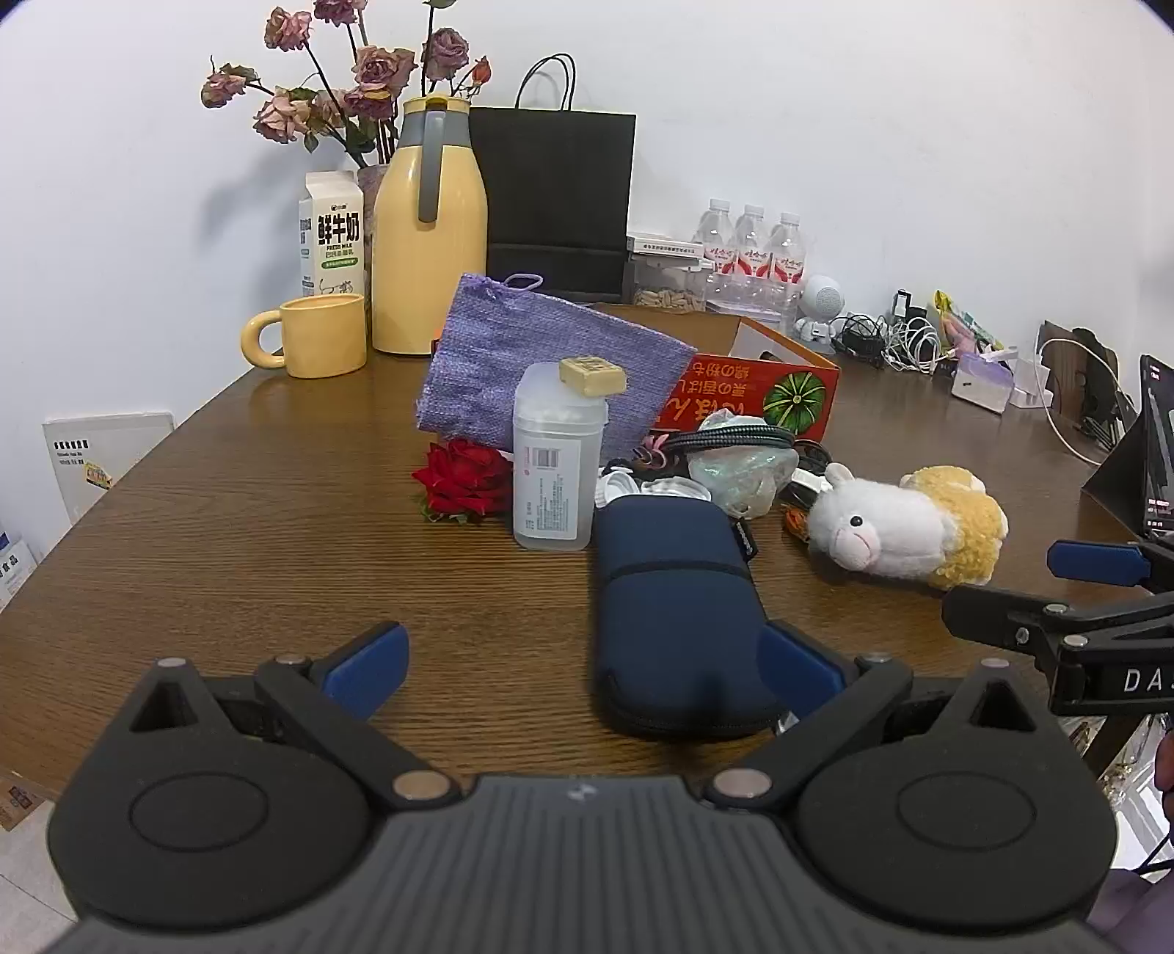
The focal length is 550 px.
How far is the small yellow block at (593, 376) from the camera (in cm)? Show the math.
Actual span ≈ 3.2 cm
Edge pixels: (559, 376), (626, 376)
Span in pixels = 626 - 559 = 67 px
Distance from the camera = focal length * actual span / span in pixels = 550 * 3.2 / 67 = 26.3 cm
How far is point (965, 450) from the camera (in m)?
0.50
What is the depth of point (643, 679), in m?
0.18
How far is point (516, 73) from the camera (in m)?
0.65
